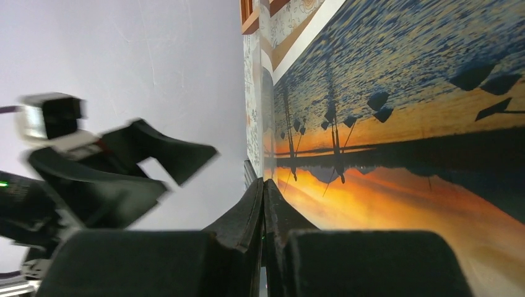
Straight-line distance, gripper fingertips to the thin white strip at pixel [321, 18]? 0.150 meters.
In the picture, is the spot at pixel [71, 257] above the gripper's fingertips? No.
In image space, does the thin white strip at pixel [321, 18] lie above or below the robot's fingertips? Above.
